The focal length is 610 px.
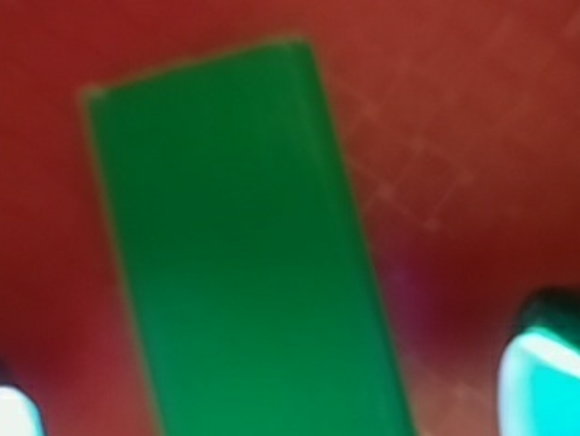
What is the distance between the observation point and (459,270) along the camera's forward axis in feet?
0.337

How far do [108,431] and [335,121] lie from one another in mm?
64

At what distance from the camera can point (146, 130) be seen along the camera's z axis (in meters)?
0.088

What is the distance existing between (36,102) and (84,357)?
0.043m

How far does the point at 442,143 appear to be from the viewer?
4.02 inches

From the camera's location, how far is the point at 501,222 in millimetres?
103

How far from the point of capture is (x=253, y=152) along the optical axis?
0.088 meters

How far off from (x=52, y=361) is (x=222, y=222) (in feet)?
0.130

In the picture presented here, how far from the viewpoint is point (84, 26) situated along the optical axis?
0.100m

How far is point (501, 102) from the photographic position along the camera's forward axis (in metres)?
0.102

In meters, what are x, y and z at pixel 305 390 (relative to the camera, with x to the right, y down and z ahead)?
(0.002, 0.025, 0.089)

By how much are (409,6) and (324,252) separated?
45mm

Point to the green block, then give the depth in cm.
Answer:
(250,303), 8.9 cm

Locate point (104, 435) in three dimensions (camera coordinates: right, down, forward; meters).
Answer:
(-0.031, 0.036, 0.102)

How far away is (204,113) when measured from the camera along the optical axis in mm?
88
